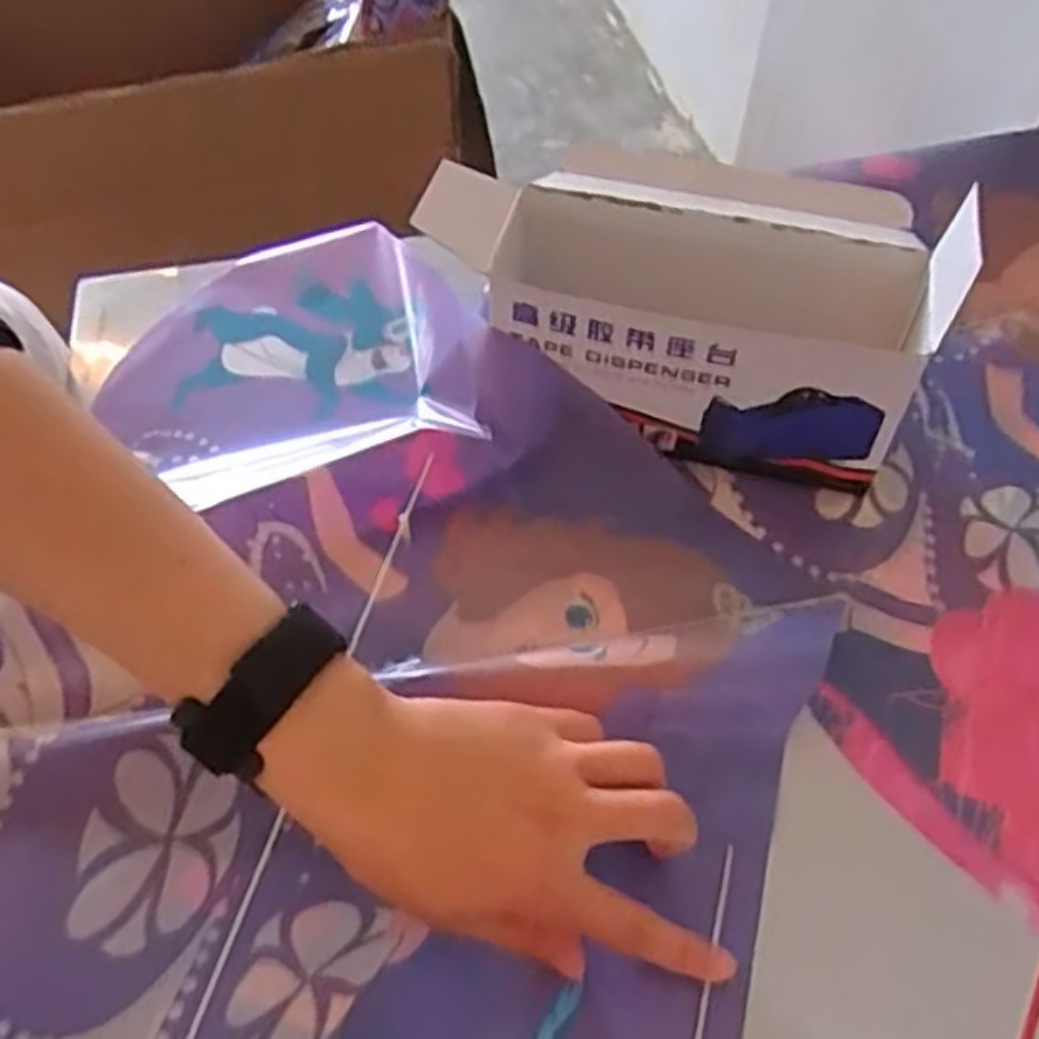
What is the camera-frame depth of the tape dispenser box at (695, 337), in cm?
50.4
